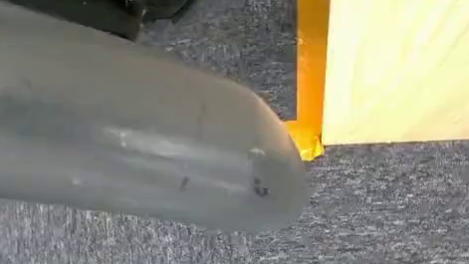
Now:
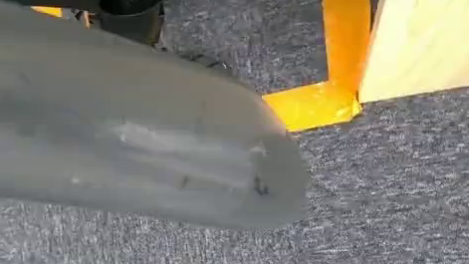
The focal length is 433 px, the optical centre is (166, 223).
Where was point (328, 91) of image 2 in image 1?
[295, 130]
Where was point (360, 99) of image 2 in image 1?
[323, 141]
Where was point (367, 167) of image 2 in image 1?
[324, 206]
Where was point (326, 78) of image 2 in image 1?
[294, 117]
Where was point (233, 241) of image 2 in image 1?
[193, 262]
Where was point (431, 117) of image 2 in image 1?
[386, 166]
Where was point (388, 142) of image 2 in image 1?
[345, 185]
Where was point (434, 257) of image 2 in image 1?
out of view
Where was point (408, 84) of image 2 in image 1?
[365, 135]
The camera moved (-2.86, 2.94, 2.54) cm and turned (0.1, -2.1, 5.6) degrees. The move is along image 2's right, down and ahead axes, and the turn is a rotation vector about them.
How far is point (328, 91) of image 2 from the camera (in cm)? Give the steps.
Match in image 1: (295, 130)
Lens distortion: small
Corrected for the turn = (295, 130) rotated by (-0.1, 2.1, -5.6) degrees = (303, 117)
Shift in y = 117 - 91 = 26 px
Pixels from centre = 117 - 223 = -106 px
Depth = (focal length * move down - pixels from centre * move ahead) / shift = (433 * 2.94 - (-106) * 2.54) / 26 = (1273.02 - (-269.24)) / 26 = 1542.26 / 26 = 59.3 cm
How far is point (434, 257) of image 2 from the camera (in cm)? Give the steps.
Match in image 1: out of view, so can't triangulate
Depth by eye ≈ 56.0 cm
